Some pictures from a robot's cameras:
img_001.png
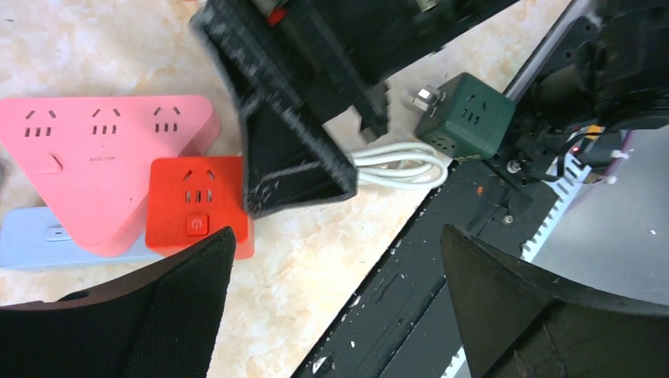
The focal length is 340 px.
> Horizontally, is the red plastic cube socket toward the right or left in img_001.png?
Left.
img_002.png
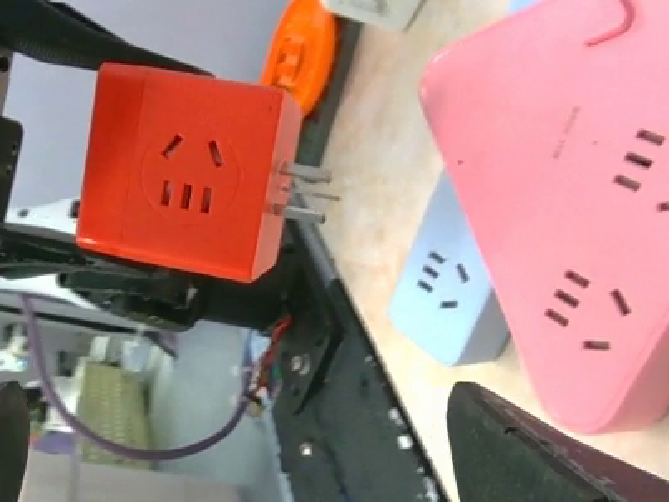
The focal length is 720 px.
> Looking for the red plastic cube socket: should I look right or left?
Left.
